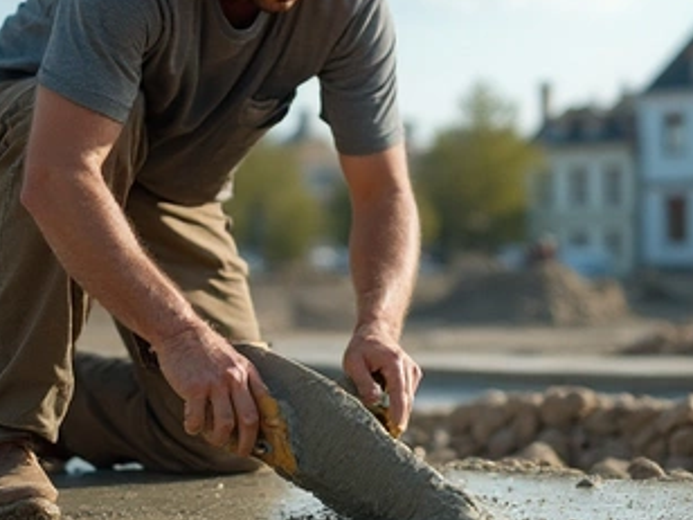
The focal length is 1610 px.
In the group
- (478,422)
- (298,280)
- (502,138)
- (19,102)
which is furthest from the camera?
(502,138)

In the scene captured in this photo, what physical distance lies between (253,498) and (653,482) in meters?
0.88

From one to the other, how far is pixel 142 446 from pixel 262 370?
930 mm

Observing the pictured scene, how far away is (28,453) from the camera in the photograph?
3.28 m

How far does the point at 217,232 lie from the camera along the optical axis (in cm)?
407

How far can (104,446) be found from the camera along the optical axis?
13.1 feet

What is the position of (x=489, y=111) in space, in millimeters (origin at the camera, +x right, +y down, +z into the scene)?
(4715, -4900, 52940)

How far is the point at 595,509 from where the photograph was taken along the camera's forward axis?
123 inches

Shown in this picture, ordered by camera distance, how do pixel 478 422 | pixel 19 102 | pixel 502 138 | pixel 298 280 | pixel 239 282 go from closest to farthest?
pixel 19 102 → pixel 239 282 → pixel 478 422 → pixel 298 280 → pixel 502 138

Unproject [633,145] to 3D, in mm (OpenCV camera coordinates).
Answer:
(9131, -3652, 50990)

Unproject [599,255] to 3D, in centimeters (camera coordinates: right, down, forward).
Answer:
(779, -14, 4935)

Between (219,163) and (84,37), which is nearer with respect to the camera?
(84,37)

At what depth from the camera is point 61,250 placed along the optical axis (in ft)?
9.86

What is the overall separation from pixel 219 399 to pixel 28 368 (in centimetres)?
64

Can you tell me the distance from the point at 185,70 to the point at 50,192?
0.51 m

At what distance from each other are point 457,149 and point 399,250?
165ft

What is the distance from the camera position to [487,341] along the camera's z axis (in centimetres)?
1973

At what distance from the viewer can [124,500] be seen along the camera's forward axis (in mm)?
3413

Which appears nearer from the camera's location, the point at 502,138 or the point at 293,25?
the point at 293,25

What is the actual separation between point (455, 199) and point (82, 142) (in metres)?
51.0

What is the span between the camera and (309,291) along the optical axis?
3269 centimetres

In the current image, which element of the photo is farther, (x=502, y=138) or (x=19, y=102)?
(x=502, y=138)

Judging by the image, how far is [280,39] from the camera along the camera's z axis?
347 centimetres
